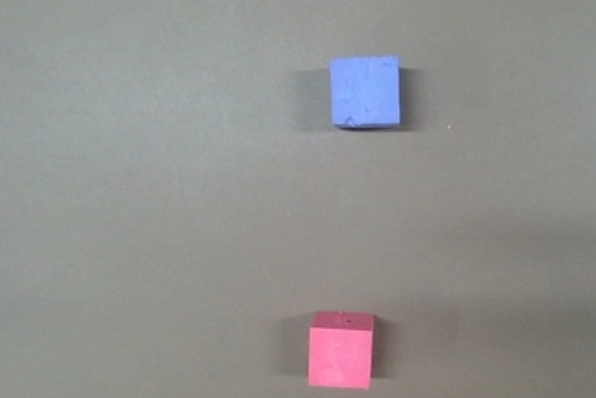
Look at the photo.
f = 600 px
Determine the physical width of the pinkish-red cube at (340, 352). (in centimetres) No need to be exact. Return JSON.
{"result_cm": 6}
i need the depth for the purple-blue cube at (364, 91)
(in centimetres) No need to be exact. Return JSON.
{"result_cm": 53}
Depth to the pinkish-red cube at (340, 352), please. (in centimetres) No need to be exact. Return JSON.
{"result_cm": 57}
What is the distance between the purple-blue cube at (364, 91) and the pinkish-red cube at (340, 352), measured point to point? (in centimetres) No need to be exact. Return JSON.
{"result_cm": 24}
